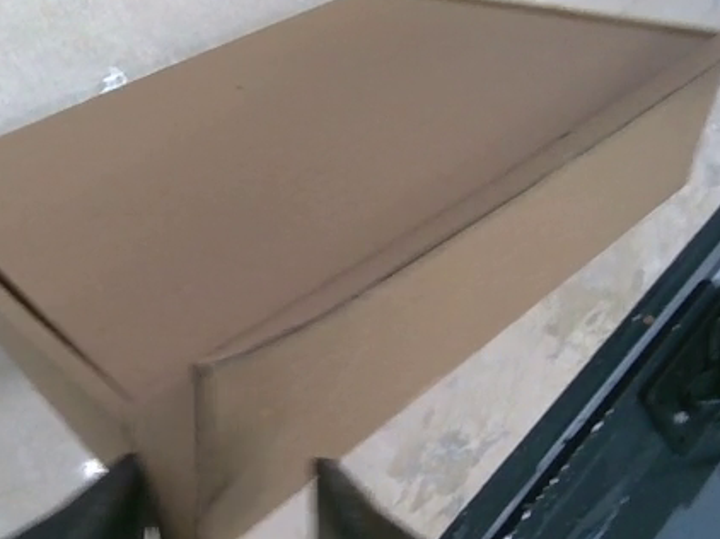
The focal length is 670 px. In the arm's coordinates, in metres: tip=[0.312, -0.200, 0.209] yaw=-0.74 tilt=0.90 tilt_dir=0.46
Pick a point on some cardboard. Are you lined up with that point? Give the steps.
Cardboard: pixel (231, 256)
Spot straight below the gripper: (230, 464)
Error right in the picture ~ 0.013 m
Error up in the picture ~ 0.050 m
Picture right, in the arm's axes = (cos(yaw), sin(yaw)) = (cos(-0.74), sin(-0.74)) = (0.738, -0.674)
Picture up, in the arm's axes = (-sin(yaw), cos(yaw)) = (0.674, 0.738)
Move = error right * picture right + error up * picture up = 0.013 * (0.738, -0.674) + 0.050 * (0.674, 0.738) = (0.043, 0.028) m
Target = tip + move = (0.312, -0.200) + (0.043, 0.028) = (0.355, -0.172) m
Length of the move = sqrt(0.043**2 + 0.028**2) = 0.051 m
Lined up (within 0.02 m)? 0.051 >= 0.02, so no
